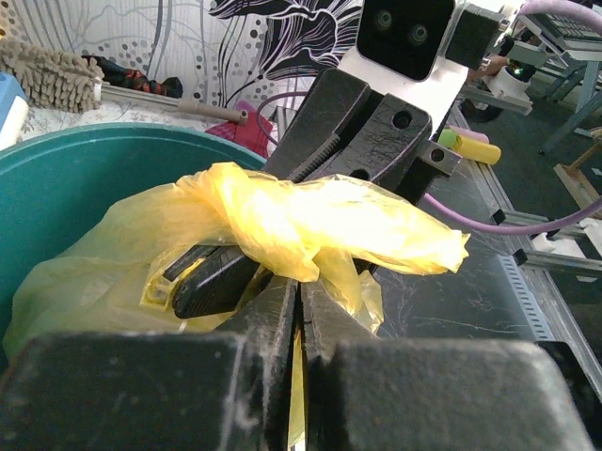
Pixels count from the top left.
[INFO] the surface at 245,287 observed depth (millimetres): 146
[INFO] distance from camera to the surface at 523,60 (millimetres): 754
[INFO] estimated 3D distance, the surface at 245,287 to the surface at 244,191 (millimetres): 39
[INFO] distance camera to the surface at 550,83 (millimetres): 3260
